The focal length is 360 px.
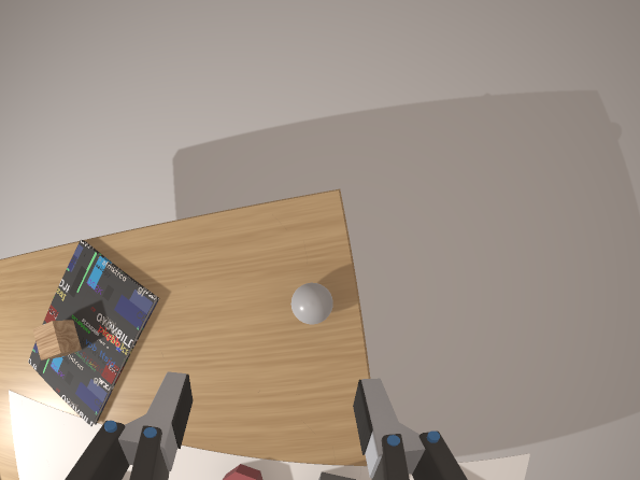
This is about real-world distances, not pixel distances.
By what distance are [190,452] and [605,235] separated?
1411 mm

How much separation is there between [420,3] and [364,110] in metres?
0.595

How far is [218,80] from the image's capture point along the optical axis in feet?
4.011

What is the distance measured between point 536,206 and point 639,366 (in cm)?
79.1

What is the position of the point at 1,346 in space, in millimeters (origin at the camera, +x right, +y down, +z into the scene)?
(-448, 157, 356)

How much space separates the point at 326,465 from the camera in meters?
0.318

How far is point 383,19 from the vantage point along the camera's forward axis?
1225mm

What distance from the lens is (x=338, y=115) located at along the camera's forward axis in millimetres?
1169

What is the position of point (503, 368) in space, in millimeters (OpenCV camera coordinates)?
(597, 405, 1011)

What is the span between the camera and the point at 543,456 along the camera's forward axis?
37.26 inches

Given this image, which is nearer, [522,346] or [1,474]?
[1,474]

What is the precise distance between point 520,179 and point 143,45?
5.208ft

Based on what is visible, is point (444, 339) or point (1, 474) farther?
point (444, 339)

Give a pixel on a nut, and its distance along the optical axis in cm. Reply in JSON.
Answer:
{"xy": [244, 475], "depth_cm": 30.1}

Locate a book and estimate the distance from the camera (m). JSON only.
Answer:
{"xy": [99, 327], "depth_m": 0.343}

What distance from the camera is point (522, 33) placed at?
1.188 metres

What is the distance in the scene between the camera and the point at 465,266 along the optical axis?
42.11 inches

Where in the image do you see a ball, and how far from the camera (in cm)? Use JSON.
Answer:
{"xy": [312, 304], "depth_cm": 30.8}

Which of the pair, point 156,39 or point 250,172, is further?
point 156,39

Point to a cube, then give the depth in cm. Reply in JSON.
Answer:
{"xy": [56, 339], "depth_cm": 30.6}

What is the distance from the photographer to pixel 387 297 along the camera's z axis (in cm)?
107.0
